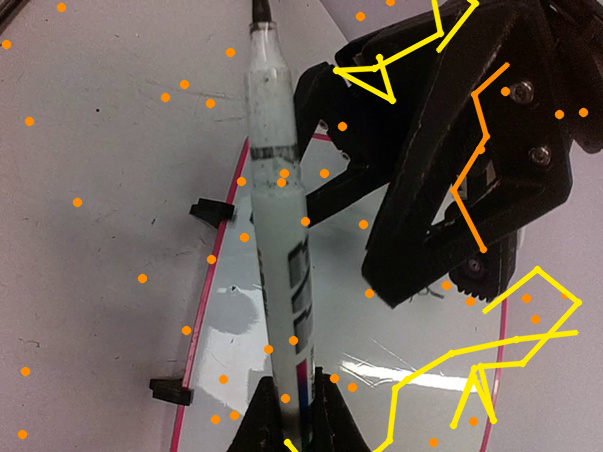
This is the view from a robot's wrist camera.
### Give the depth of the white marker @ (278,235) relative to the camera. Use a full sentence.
From where the picture was taken, the white marker @ (278,235) is about 57 mm away.

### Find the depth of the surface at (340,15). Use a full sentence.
The photo places the surface at (340,15) at a depth of 561 mm.

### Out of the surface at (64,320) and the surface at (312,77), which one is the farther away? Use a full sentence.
In this photo, of the surface at (64,320) and the surface at (312,77), the more distant one is the surface at (64,320).

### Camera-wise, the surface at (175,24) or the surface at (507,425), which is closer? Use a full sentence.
Of the two, the surface at (175,24) and the surface at (507,425), the one nearest the camera is the surface at (175,24).

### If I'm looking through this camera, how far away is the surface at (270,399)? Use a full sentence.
The distance between the lens and the surface at (270,399) is 78 mm.

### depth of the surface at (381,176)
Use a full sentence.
From the viewpoint of this photo, the surface at (381,176) is 149 mm away.

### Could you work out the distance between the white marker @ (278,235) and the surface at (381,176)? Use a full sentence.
Between the white marker @ (278,235) and the surface at (381,176), the distance is 105 mm.

